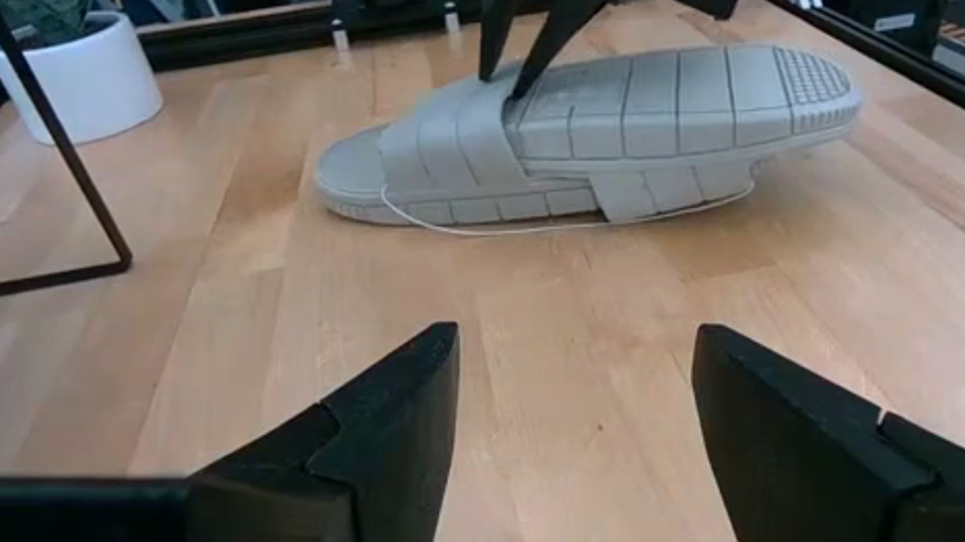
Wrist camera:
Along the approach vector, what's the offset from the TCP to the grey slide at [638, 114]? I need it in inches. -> 8.8 inches
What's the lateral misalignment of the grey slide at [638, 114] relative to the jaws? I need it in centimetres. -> right 4.6 centimetres
